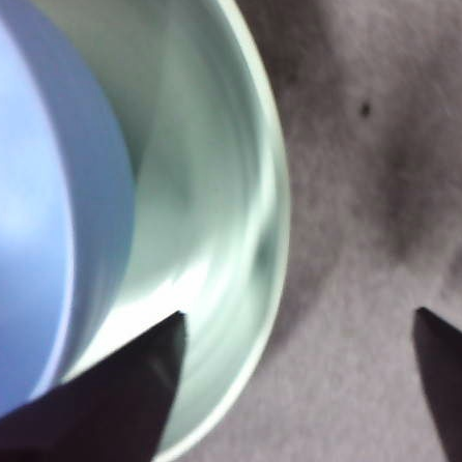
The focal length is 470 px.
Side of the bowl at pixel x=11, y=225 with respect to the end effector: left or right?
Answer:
left
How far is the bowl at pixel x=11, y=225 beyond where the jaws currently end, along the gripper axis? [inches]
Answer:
around 2.0 in
